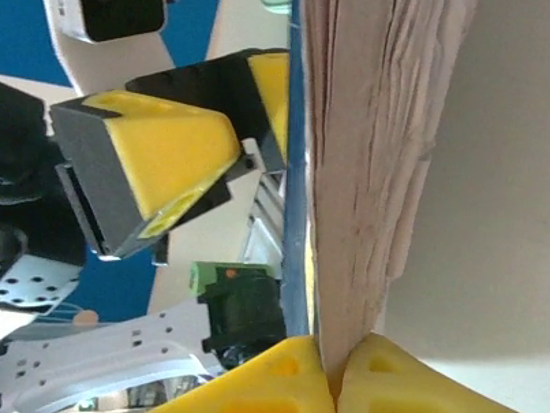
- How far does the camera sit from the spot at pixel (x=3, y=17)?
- 609 millimeters
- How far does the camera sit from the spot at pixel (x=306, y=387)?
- 75 millimeters
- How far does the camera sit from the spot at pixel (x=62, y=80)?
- 655 millimeters
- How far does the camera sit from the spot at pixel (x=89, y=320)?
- 805 millimeters
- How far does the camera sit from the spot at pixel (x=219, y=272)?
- 727 millimeters
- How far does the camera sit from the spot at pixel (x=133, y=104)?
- 184 millimeters
